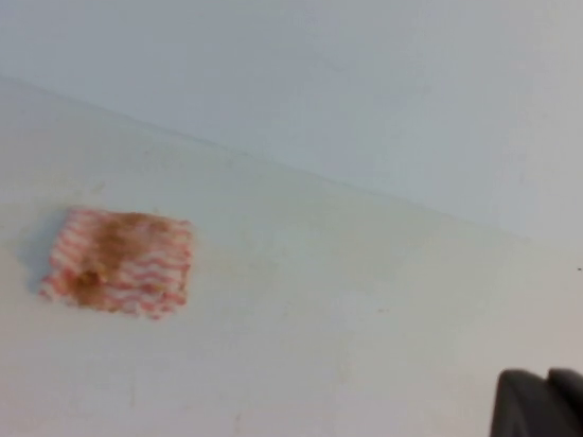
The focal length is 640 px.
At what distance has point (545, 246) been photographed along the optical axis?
0.677 meters

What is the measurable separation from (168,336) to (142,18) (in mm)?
318

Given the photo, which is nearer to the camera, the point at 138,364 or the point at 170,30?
the point at 138,364

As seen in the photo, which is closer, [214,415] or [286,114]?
[214,415]

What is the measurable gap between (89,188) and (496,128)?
0.386 m

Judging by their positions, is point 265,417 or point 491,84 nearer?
point 265,417

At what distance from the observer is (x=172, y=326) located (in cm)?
49.4

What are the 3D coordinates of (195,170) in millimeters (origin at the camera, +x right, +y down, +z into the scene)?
(-97, -49, 649)

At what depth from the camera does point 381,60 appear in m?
0.598

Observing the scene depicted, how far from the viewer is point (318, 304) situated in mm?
544

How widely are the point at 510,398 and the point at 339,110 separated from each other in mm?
552

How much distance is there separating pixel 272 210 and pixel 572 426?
54.4 centimetres

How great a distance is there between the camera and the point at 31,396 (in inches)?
16.74

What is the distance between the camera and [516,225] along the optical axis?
2.226 ft

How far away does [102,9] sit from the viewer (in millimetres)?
627

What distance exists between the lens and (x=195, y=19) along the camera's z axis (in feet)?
2.011

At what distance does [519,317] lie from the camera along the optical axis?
586 millimetres

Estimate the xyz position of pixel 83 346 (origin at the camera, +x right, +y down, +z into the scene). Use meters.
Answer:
(-0.151, 0.093, 0.463)

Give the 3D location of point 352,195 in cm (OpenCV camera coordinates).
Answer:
(6.4, -2.4, 67.4)

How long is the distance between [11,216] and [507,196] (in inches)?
18.57

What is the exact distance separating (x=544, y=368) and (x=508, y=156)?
0.677 feet
